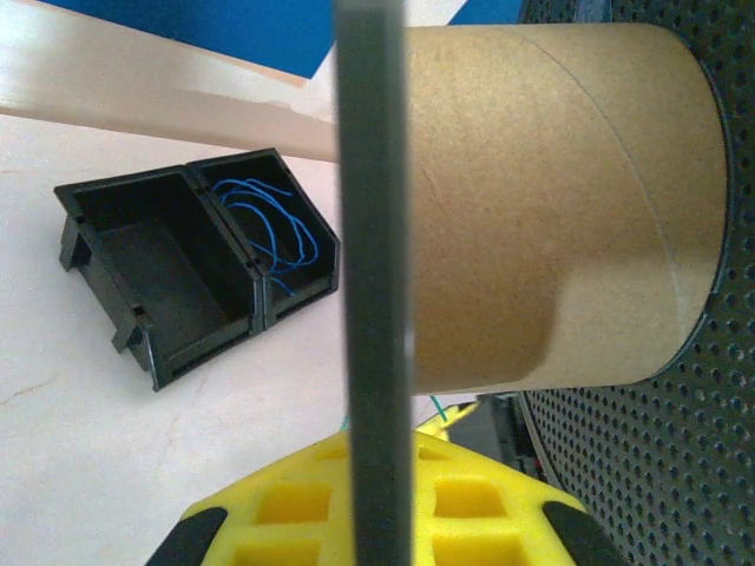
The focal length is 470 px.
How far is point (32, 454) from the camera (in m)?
0.34
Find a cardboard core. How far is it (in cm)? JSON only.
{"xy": [555, 201], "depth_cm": 7.6}
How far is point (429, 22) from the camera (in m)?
0.56
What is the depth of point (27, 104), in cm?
46.3
